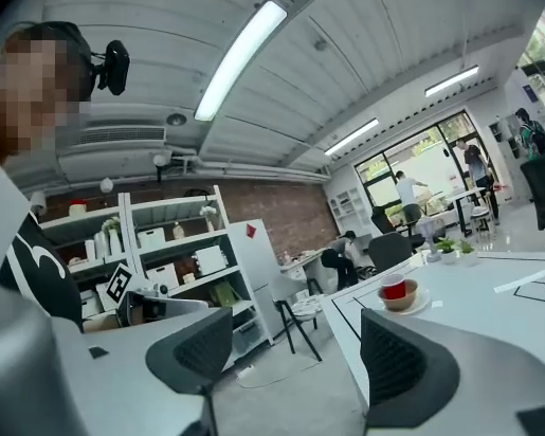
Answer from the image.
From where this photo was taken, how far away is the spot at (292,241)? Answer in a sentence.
It's about 334cm away.
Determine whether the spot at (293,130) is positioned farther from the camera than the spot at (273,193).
no
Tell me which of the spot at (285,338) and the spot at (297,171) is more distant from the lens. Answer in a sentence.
The spot at (297,171) lies farther out.
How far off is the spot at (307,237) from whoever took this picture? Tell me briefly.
Maybe 367cm.
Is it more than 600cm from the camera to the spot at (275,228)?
no
